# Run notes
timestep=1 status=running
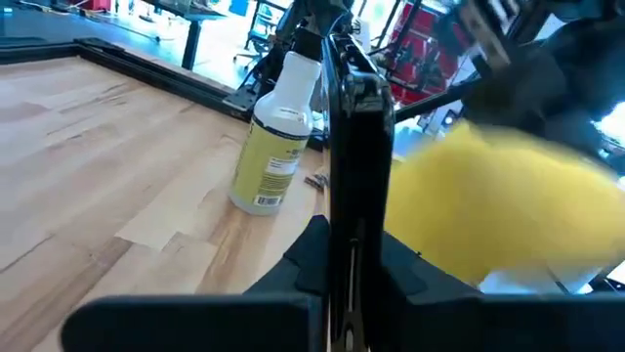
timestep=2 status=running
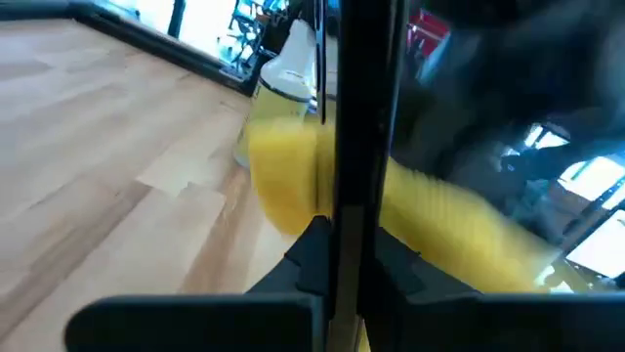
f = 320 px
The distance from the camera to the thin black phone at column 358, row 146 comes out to 6.8 centimetres.
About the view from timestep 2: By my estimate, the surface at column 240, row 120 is 53.5 centimetres from the camera.
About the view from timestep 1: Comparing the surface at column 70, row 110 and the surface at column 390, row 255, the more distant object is the surface at column 70, row 110.
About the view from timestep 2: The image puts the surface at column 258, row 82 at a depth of 37.9 centimetres.
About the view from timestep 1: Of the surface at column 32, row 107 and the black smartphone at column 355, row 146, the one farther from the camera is the surface at column 32, row 107.
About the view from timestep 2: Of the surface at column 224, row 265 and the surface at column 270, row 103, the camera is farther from the surface at column 270, row 103.
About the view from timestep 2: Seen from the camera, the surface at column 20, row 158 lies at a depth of 27.9 centimetres.
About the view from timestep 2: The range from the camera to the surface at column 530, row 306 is 3.5 centimetres.
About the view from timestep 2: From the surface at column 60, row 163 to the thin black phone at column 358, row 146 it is 33.6 centimetres.
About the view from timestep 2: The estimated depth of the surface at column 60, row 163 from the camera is 29.4 centimetres.
